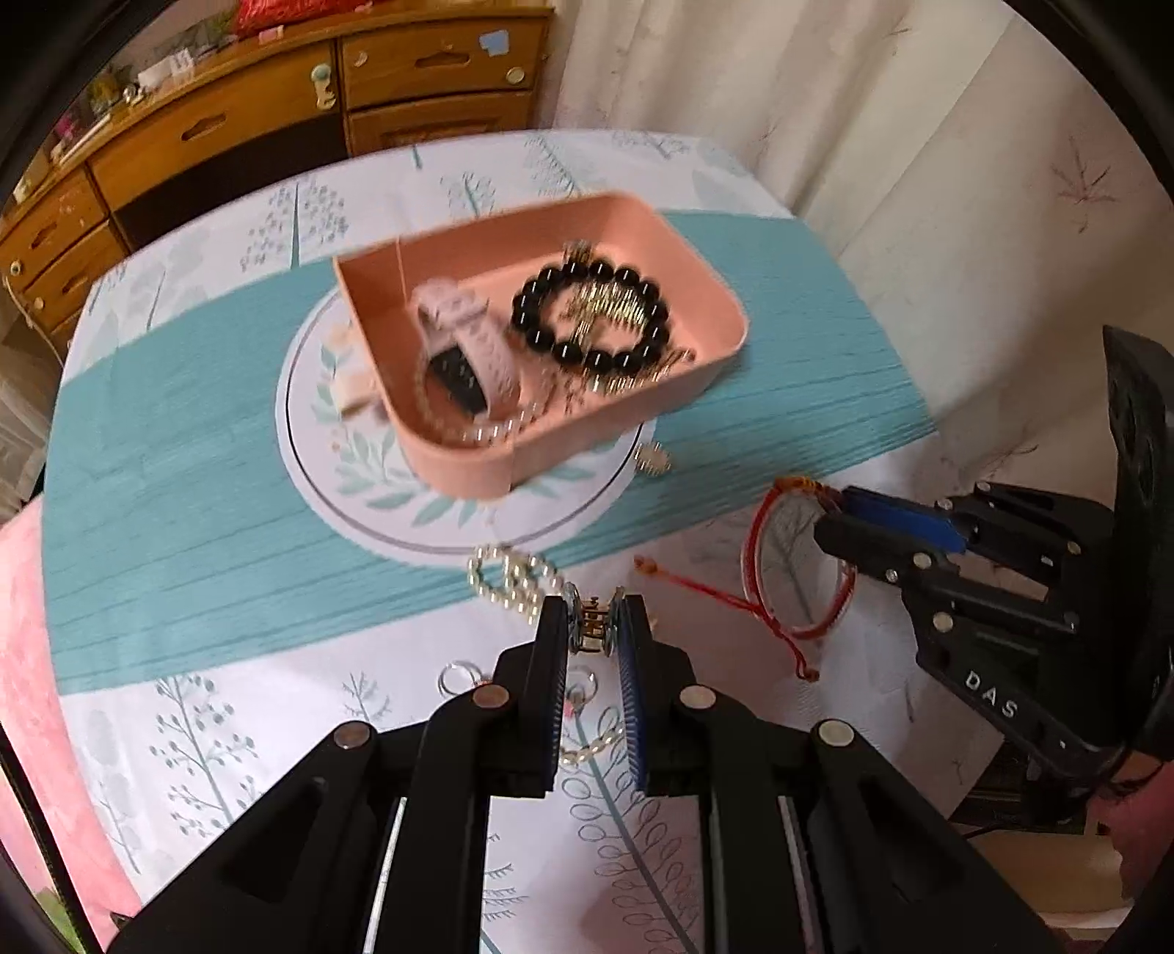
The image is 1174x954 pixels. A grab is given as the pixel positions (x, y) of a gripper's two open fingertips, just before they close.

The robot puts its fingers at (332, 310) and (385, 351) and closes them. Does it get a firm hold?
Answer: No

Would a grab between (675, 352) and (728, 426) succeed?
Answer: No

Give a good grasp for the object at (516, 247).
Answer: [[316, 344], [400, 314]]

